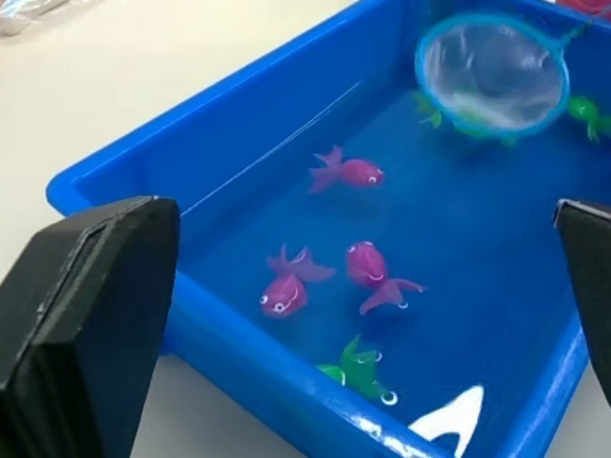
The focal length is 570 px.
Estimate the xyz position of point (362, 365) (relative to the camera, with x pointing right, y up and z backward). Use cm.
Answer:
(2.2, -5.4, -22.3)

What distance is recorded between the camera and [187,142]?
0.839 feet

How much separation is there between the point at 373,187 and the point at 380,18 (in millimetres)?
108

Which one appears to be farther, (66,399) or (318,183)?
(318,183)

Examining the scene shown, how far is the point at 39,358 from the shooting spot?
58mm

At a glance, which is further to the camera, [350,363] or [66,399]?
[350,363]

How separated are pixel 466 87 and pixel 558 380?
0.647 ft

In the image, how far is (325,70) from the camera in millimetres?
315

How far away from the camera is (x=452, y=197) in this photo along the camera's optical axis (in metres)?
0.29

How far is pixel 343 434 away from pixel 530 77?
0.758ft

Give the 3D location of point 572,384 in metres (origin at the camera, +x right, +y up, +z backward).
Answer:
(0.077, -0.045, -0.159)

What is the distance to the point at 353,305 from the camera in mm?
244

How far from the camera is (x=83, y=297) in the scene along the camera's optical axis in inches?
2.48

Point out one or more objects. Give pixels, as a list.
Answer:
- net (494, 73)

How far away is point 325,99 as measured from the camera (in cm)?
32.7

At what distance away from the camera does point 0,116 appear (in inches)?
14.60

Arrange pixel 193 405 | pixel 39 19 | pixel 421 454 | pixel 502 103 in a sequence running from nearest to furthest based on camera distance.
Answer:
pixel 421 454 < pixel 193 405 < pixel 502 103 < pixel 39 19

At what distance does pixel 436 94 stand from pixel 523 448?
0.21m
